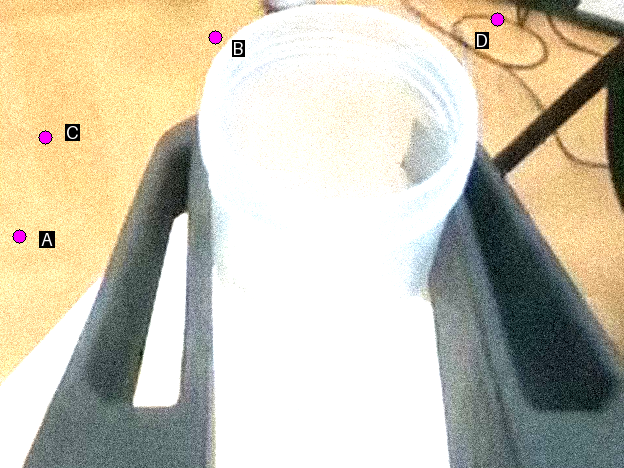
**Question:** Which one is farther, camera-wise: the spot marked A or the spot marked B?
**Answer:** the spot marked B

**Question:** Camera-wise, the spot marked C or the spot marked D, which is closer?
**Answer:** the spot marked C

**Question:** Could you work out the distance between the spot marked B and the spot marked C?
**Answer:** 44 centimeters

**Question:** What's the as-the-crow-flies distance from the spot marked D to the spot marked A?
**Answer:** 111 centimeters

